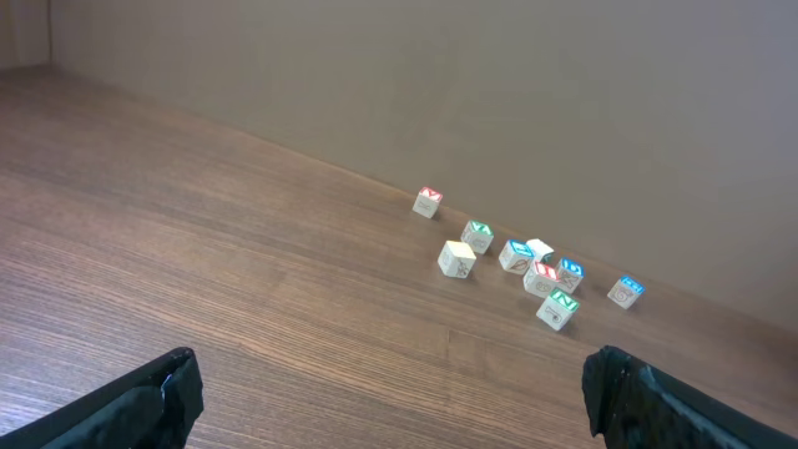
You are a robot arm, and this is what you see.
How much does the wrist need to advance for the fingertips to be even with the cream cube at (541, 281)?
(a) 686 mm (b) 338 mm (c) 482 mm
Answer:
b
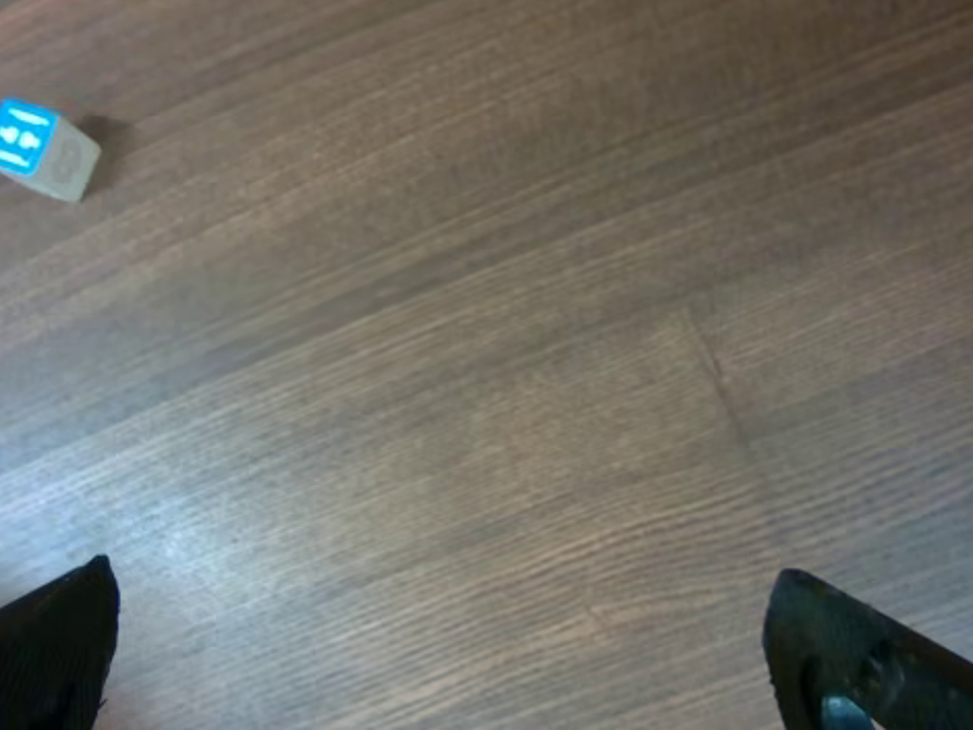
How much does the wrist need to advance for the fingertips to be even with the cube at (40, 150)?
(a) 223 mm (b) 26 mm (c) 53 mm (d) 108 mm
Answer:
a
